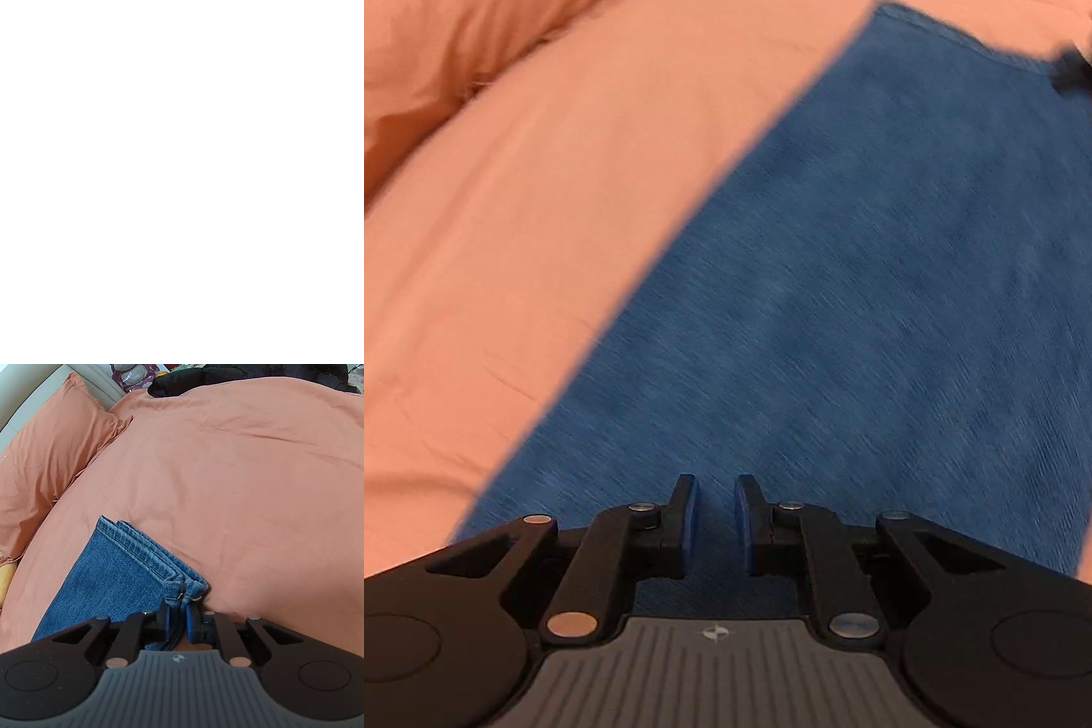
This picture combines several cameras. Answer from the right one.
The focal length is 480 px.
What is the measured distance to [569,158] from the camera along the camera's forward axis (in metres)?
0.285

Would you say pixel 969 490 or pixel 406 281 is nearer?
pixel 969 490

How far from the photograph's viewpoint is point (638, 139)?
10.71 inches

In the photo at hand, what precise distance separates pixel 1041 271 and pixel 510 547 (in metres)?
0.195

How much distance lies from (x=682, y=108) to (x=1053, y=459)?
11.03 inches

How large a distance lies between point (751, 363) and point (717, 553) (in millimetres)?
69

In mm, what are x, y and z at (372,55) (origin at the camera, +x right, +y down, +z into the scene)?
(-394, -349, 337)

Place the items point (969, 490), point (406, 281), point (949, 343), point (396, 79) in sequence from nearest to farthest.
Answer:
1. point (969, 490)
2. point (949, 343)
3. point (406, 281)
4. point (396, 79)

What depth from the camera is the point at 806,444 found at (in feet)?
0.499

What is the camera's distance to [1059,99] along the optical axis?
199mm

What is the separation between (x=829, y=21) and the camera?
0.295m

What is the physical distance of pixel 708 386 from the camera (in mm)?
176

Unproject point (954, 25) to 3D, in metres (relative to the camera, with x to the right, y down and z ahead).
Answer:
(0.170, -0.251, 0.259)

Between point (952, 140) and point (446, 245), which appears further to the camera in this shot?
point (446, 245)

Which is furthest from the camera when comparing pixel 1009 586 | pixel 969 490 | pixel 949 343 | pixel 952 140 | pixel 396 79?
pixel 396 79

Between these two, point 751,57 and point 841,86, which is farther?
point 751,57

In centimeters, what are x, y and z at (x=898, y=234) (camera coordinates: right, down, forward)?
(7.0, -5.3, 18.1)

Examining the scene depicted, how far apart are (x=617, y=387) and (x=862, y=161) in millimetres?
153

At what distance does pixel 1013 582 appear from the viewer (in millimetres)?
63

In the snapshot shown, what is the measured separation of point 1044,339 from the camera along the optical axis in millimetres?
144

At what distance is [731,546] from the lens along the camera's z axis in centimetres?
14.2

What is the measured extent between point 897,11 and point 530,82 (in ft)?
1.146

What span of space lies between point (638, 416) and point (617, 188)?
0.142 meters
